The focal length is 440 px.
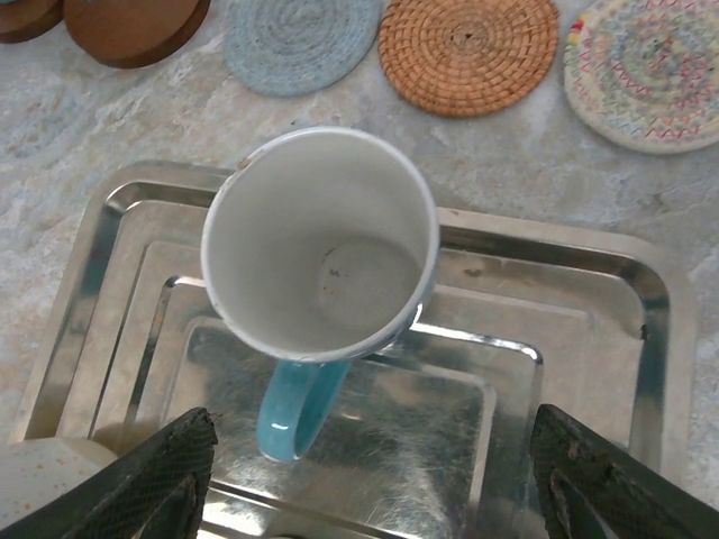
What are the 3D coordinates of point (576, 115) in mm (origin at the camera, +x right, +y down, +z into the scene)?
(122, -89, 249)

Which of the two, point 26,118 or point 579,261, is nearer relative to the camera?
point 579,261

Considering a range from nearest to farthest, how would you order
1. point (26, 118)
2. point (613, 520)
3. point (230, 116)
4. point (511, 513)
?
point (613, 520)
point (511, 513)
point (230, 116)
point (26, 118)

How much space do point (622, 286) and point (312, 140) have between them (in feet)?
0.58

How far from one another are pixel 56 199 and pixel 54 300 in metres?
0.07

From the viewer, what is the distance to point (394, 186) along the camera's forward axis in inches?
6.44

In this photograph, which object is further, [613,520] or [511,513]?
[511,513]

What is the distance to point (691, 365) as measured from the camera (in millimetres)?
209

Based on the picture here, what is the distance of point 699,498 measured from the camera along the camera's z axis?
0.664ft

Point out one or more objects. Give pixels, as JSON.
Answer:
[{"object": "cup", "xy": [319, 243]}]

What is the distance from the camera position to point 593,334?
22.3 centimetres

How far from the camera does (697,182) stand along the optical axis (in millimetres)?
231

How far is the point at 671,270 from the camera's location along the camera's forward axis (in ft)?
0.71

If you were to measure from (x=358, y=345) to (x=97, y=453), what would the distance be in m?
0.18

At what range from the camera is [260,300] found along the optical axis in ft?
0.57

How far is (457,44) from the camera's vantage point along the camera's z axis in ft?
0.87

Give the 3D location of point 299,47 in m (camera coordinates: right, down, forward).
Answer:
(-0.041, -0.143, 0.281)

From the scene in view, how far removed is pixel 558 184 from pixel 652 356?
0.329ft
